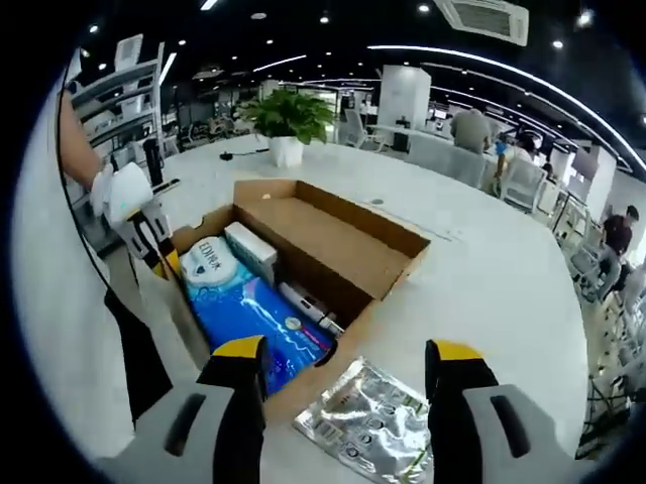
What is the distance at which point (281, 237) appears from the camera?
0.886 ft

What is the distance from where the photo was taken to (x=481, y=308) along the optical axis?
12.02 inches

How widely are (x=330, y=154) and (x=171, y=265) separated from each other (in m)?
0.941

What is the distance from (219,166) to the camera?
81.4cm

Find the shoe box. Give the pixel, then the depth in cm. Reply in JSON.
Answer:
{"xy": [333, 242], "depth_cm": 30.4}

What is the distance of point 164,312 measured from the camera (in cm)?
24.2

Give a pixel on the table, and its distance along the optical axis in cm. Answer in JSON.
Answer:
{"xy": [485, 271], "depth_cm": 38.4}

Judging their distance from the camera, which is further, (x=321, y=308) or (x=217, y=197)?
(x=217, y=197)

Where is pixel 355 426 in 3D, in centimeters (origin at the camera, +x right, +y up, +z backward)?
(1.7, -18.9, -16.5)

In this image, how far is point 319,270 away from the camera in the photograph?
0.796ft

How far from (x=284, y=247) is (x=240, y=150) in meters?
1.104

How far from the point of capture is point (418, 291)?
0.333 metres

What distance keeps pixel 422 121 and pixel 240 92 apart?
15.922 feet

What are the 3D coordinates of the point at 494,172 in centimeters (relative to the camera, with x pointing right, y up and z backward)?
(192.6, 92.7, -202.5)

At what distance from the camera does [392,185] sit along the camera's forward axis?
722 millimetres

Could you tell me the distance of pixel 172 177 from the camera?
721 millimetres

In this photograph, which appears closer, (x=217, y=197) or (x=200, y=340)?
(x=200, y=340)

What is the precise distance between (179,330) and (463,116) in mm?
2947

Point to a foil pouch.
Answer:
[378, 430]

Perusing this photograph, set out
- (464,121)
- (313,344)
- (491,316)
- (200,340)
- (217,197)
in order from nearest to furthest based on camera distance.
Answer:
(313,344) → (200,340) → (491,316) → (217,197) → (464,121)
